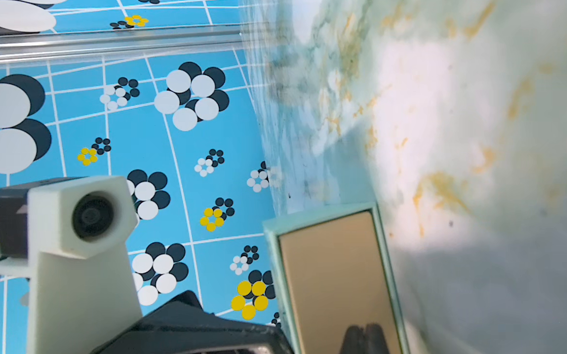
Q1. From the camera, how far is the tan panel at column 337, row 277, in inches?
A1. 4.1in

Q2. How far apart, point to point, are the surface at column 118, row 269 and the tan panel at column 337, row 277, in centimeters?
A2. 13.7cm

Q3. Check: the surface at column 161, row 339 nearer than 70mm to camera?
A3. no

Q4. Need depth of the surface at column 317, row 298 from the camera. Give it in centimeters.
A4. 10.2cm

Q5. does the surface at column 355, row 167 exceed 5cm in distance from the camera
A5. yes

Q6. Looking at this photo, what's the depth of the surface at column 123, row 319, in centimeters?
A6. 19.7cm

